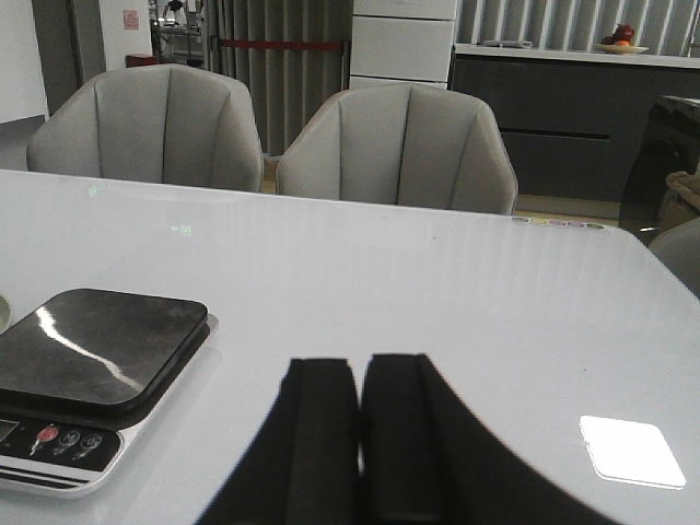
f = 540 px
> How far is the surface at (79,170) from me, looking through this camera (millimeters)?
1163 mm
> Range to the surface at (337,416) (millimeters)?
90 mm
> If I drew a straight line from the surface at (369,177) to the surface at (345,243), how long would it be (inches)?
18.6 in
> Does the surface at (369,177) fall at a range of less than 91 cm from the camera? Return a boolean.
false
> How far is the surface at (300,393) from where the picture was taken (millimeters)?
96 mm
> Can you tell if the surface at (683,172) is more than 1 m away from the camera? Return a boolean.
true
